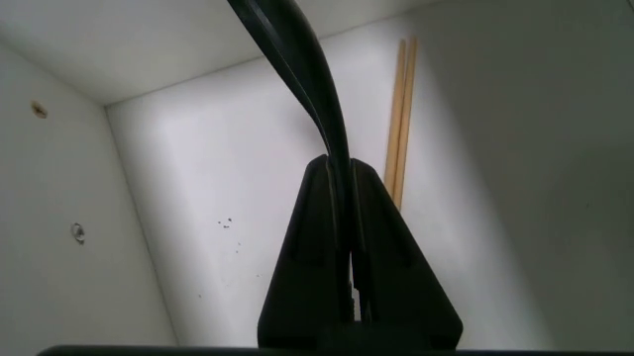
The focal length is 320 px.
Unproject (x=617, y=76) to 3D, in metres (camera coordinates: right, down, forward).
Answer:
(0.261, -0.088, 0.277)

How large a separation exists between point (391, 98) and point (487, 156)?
93 mm

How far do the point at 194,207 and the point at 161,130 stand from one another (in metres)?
0.064

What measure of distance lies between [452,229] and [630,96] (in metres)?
0.198

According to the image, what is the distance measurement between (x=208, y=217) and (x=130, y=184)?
62 mm

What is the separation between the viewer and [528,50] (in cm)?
27.7

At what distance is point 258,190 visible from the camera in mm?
244

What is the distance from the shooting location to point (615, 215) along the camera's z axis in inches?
10.13

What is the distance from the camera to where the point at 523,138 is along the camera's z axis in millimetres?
267

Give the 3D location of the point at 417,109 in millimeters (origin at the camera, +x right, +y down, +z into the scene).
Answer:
(86, -57, 270)

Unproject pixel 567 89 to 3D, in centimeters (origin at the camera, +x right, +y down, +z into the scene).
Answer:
(21.5, -7.6, 27.3)

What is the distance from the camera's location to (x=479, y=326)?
0.240 m

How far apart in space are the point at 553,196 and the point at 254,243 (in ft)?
0.791

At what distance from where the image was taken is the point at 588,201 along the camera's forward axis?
0.259 meters

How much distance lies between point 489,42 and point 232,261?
0.923 feet

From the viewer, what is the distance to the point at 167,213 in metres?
0.237

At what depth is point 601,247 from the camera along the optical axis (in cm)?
25.4

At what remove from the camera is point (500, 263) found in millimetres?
251
